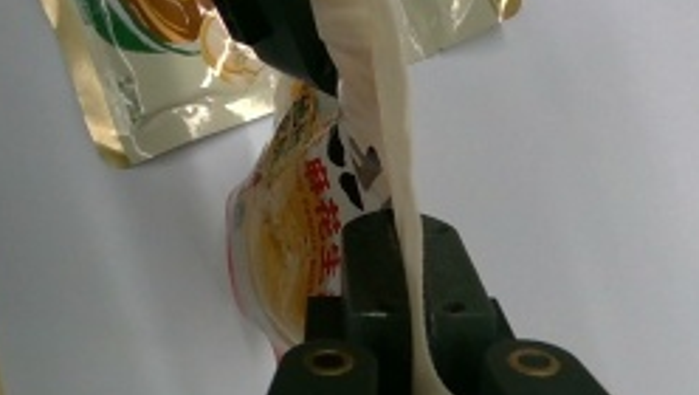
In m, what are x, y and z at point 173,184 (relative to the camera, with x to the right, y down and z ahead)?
(-0.066, -0.005, 0.227)

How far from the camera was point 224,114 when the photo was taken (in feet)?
0.760

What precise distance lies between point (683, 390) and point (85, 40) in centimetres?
28.1

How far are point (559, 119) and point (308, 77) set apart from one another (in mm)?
198

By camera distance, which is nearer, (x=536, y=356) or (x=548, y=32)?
(x=536, y=356)

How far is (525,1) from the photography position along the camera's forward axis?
275mm

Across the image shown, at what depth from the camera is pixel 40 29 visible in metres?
0.226

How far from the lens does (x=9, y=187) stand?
21.4cm

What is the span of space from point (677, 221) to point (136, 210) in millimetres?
231

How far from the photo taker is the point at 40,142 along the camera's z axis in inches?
8.63

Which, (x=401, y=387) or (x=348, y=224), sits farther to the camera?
(x=348, y=224)

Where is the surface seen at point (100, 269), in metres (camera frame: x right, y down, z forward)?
(-0.089, 0.026, 0.216)

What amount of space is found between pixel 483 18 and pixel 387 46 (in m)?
0.183

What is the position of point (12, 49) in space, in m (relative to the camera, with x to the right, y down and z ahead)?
(-0.123, -0.054, 0.222)

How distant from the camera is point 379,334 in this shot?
0.264ft

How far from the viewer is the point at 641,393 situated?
25.6cm

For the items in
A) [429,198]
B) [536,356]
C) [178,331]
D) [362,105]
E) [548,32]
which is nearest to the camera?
[536,356]

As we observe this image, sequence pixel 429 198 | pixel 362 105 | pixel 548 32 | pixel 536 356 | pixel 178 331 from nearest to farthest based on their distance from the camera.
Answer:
1. pixel 536 356
2. pixel 362 105
3. pixel 178 331
4. pixel 429 198
5. pixel 548 32

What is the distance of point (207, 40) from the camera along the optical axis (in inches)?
8.97

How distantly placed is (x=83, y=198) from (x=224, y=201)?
5.0cm

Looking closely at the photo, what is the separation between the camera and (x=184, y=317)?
220 mm

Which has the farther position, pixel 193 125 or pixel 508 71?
pixel 508 71
